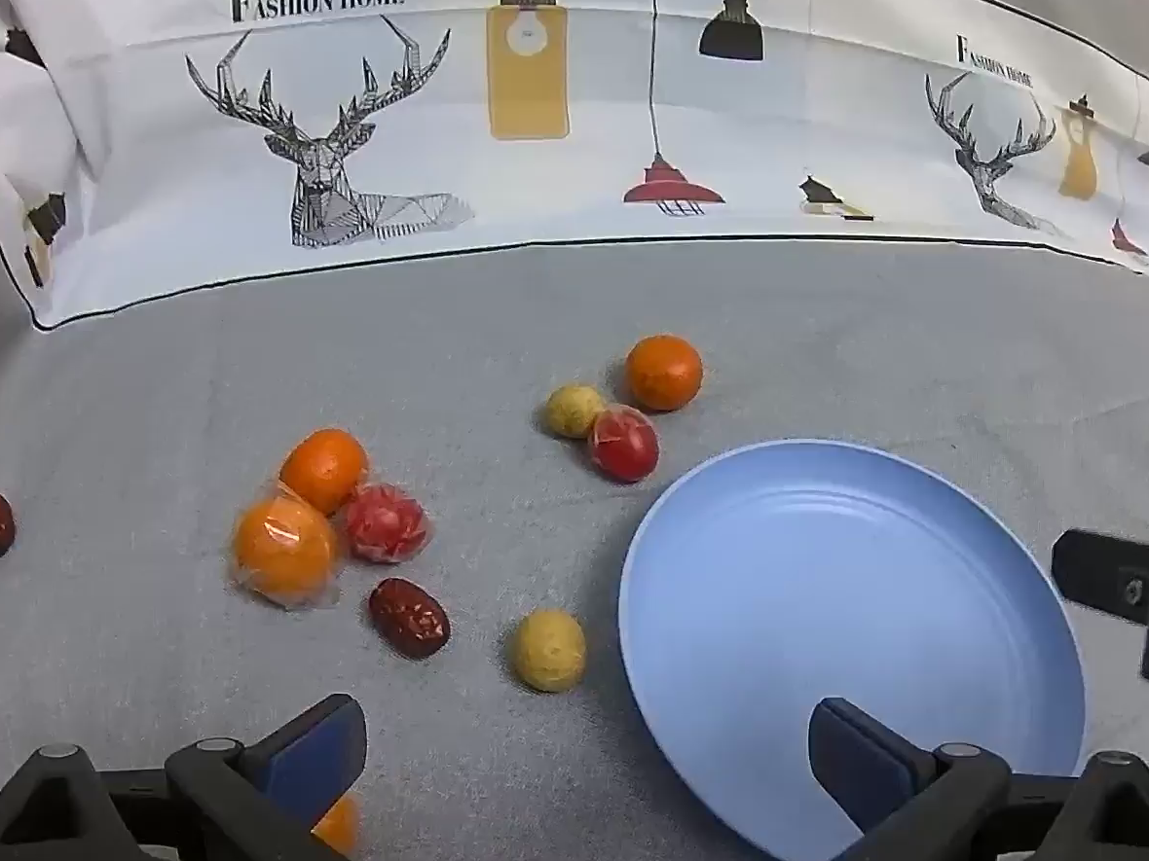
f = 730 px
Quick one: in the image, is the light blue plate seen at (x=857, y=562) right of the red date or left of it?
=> right
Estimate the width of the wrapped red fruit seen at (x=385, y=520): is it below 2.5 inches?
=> yes
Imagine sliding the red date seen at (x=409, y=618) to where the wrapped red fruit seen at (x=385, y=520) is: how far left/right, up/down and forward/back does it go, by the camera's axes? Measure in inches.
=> left by 0.5 / up by 1.4 / forward by 0.7
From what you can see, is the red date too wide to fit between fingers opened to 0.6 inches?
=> yes
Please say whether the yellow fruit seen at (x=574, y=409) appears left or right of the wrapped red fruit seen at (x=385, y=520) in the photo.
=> right
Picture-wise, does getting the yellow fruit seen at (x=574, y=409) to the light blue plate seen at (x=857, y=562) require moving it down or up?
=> down
